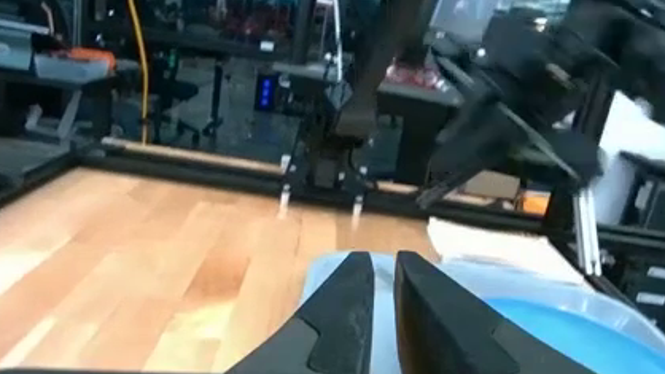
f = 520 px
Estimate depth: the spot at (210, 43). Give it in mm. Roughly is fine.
The spot at (210, 43) sits about 3416 mm away.
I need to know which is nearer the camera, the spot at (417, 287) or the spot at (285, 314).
The closer one is the spot at (417, 287).
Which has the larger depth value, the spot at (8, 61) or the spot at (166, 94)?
My answer is the spot at (166, 94).
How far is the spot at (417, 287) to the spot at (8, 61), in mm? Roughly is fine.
Somewhere around 2348 mm.
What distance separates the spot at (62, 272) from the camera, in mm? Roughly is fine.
487 mm from the camera.
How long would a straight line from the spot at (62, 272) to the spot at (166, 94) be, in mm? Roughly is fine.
Roughly 3187 mm in a straight line.
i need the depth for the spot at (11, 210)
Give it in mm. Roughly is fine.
Around 601 mm.
